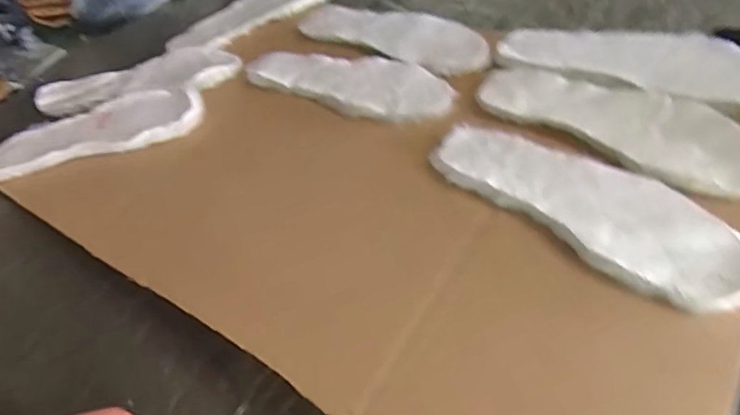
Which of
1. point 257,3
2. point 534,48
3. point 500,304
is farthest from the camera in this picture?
point 257,3

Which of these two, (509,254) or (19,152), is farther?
(19,152)

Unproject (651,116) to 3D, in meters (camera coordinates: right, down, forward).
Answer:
(0.274, -0.089, 0.502)

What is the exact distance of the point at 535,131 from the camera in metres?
0.524

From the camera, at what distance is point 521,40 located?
61.1cm

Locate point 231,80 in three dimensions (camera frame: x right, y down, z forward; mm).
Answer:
(-187, -171, 693)

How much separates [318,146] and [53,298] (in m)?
0.327

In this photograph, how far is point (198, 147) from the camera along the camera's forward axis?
0.638 metres

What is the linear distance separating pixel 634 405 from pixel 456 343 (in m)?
0.130

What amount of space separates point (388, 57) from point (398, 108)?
0.377ft

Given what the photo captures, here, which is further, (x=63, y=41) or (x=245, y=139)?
(x=63, y=41)

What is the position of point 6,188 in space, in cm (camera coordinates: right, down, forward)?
(-44.5, -2.4, 62.8)

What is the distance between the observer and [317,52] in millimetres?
714

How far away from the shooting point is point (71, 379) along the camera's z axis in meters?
0.510

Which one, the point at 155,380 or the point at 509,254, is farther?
the point at 155,380

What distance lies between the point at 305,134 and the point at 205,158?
0.419 ft

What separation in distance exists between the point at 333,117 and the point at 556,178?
26.8 centimetres

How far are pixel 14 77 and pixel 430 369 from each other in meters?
0.782

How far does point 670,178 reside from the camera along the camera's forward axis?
44.7 cm

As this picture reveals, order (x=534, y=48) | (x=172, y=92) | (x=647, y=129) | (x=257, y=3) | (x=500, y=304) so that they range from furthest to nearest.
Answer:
(x=257, y=3) > (x=172, y=92) > (x=534, y=48) > (x=647, y=129) > (x=500, y=304)

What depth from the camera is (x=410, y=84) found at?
60.0 cm

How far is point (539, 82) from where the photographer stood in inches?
21.84

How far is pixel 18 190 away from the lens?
627mm
